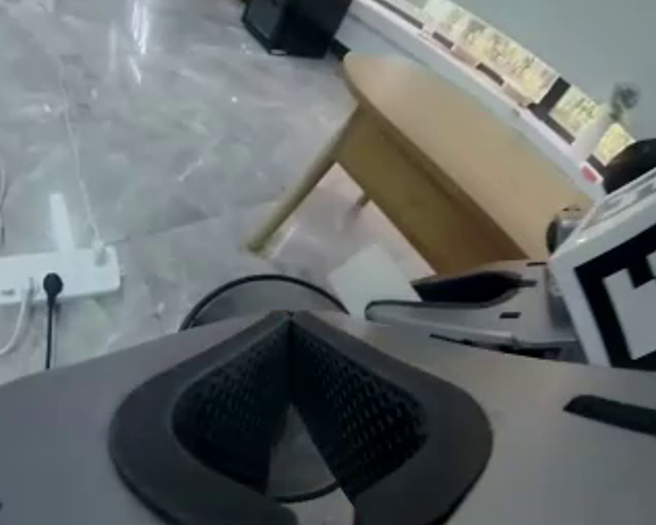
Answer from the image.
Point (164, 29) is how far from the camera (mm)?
996 millimeters
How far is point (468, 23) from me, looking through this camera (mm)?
1274 millimeters
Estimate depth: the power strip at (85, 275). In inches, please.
18.2 inches
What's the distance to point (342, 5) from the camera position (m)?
1.237 meters
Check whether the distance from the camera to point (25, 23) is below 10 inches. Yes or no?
No
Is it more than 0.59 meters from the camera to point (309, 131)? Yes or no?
Yes
